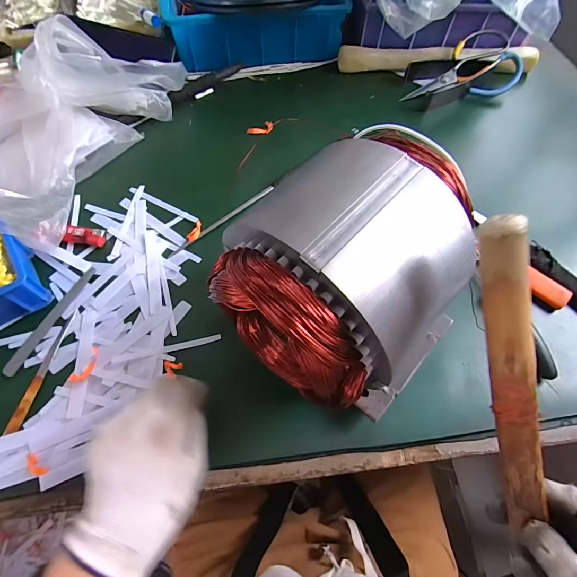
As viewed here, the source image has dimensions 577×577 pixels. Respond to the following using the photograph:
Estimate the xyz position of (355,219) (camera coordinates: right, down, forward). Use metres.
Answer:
(0.038, -0.039, 0.197)

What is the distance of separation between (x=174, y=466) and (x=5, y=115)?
491 millimetres

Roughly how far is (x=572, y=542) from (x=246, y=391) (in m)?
0.262

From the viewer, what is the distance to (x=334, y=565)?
0.368 metres

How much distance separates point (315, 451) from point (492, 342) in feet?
0.664

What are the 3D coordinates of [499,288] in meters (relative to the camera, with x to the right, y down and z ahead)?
(0.108, 0.000, 0.177)

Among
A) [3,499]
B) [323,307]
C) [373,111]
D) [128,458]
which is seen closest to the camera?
[323,307]

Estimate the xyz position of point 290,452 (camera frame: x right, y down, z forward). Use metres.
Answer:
(0.002, 0.155, 0.327)

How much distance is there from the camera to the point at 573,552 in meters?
0.221

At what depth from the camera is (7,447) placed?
12.55 inches

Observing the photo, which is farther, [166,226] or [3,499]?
[166,226]

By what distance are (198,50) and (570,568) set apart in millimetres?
731

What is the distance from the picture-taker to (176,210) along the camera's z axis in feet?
1.475

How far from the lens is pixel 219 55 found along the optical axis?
1.878 ft

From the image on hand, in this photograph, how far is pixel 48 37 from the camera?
0.410m

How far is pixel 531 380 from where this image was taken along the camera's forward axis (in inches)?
7.58

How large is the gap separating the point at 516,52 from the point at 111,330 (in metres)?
0.730

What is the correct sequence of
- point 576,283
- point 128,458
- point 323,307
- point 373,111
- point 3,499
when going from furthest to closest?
1. point 373,111
2. point 576,283
3. point 3,499
4. point 128,458
5. point 323,307

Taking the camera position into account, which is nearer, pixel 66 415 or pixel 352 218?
pixel 352 218

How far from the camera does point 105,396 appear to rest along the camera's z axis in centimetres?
34.0

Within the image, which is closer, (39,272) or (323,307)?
(323,307)

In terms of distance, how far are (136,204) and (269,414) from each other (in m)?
0.318

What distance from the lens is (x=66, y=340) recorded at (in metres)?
0.368
